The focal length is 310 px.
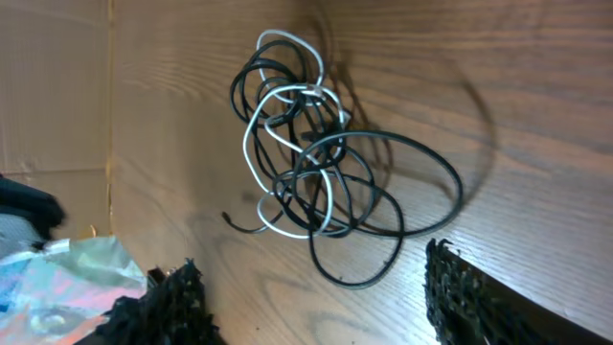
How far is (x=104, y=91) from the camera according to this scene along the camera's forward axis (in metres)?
0.842

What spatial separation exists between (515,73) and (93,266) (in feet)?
3.792

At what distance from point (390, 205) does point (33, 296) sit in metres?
1.089

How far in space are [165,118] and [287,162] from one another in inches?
14.01

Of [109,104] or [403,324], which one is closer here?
[403,324]

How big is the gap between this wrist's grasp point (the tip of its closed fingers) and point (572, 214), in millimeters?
190

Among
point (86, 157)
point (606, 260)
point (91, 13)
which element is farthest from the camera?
point (86, 157)

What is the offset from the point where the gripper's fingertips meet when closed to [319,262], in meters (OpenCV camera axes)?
(0.017, 0.065, 0.245)

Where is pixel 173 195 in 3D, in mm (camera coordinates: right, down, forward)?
(-250, 48, 597)

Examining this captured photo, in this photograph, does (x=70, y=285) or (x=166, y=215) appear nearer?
(x=166, y=215)

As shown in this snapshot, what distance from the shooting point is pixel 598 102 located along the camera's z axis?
0.177 metres

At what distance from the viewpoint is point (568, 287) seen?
19.2cm

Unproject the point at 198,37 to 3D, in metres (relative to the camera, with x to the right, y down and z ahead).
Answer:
(-0.166, -0.211, 0.490)

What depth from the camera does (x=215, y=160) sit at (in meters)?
0.480

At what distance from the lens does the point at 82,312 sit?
3.191ft

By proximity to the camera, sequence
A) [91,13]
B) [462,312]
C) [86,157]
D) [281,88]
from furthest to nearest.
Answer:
[86,157] > [91,13] > [281,88] > [462,312]

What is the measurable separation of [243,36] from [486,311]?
0.416m

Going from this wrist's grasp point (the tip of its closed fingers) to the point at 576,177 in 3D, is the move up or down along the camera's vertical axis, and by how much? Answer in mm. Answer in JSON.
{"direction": "up", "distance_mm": 31}

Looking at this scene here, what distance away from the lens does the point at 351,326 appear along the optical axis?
31.5 cm

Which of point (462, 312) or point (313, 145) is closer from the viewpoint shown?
point (462, 312)

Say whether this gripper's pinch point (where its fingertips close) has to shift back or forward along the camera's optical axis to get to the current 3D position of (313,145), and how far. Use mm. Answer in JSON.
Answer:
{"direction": "forward", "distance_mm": 176}

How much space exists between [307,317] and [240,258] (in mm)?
138

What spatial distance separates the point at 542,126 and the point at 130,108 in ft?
2.619

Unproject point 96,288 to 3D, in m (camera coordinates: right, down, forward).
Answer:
(-0.661, 0.376, 0.981)

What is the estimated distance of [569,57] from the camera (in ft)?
0.606

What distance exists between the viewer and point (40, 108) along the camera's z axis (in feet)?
2.514

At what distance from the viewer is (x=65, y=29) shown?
75.6 centimetres
